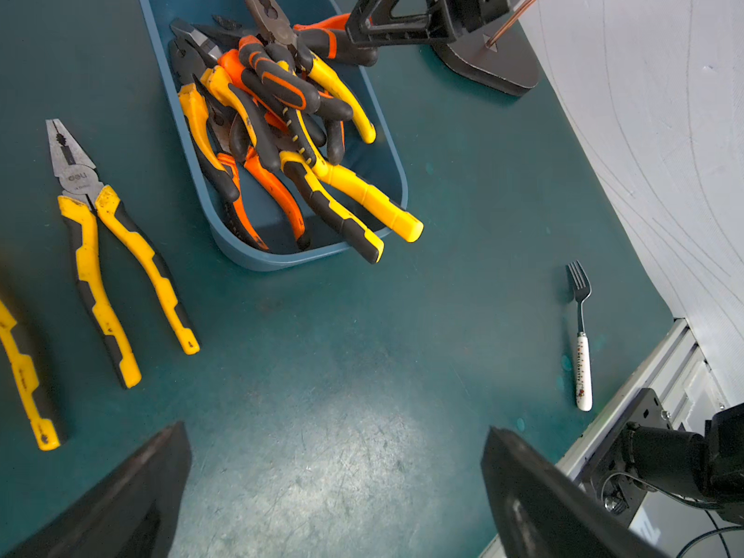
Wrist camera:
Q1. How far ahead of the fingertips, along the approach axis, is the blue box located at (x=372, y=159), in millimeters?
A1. 224 millimeters

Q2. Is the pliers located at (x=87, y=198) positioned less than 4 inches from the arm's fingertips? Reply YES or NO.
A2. NO

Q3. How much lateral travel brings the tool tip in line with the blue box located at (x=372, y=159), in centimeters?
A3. right by 3.0 centimeters

